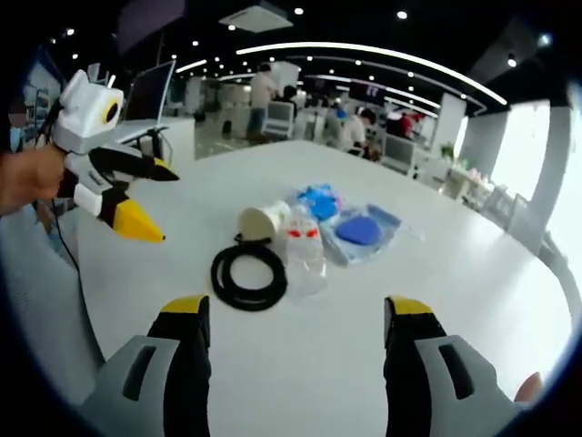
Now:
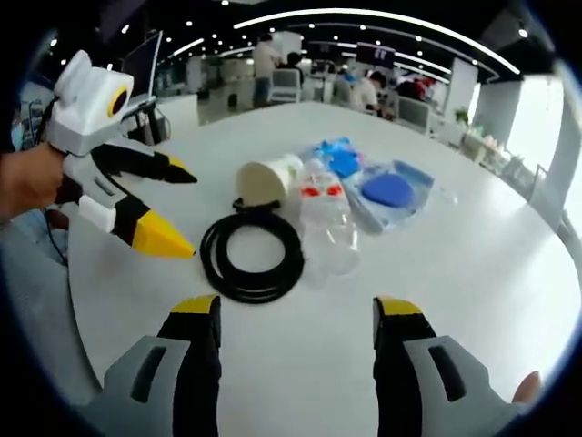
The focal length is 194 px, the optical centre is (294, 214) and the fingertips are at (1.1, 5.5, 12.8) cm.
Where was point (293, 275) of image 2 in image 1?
[278, 293]
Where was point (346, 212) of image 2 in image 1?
[319, 250]
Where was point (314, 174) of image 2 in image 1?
[298, 218]
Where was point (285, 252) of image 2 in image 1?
[273, 277]
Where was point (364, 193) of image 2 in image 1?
[337, 233]
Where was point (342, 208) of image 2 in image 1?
[317, 246]
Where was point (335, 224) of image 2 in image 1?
[310, 258]
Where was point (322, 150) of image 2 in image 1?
[306, 196]
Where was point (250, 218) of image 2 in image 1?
[248, 250]
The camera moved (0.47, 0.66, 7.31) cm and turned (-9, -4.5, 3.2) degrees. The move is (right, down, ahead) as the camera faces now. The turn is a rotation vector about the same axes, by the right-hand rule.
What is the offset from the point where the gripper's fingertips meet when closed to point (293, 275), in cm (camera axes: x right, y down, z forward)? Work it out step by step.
Match in image 1: (278, 293)
Lens distortion: too large to triangulate
Depth ≈ 17.7 cm
Right of the camera ≈ -0.1 cm
Down from the camera ≈ 5.8 cm
Offset = (right, down, depth) - fingertips = (-0.1, 5.8, 17.7) - (1.1, 5.5, 12.8) = (-1.2, 0.3, 4.9) cm
Between the fingers? no
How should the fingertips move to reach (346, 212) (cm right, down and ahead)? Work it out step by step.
Match in image 1: (319, 250)
Lens distortion: small
With the camera's turn undone = (319, 250) rotated by (9, 4.5, -3.2) degrees = (335, 218)
Disparity in x = 335 - 346 = -11 px
Pixels from centre = 335 - 294 = 41 px
Depth = (focal length × move right - pixels from centre × move ahead) / disparity = (194 × 0.47 - 41 × 7.31) / (-11) = (91.18 - 299.71) / (-11) = -208.53 / (-11) = 19.0 cm
Right of the camera = (x - centre x) × depth / focal length = (346 - 294) × 19.0 / 194 = 5.1 cm
Down from the camera = (y - centre y) × depth / focal length = (212 - 214) × 19.0 / 194 = -0.2 cm
Offset = (right, down, depth) - fingertips = (5.1, -0.2, 19.0) - (1.1, 5.5, 12.8) = (4.0, -5.7, 6.2) cm
Between the fingers? no
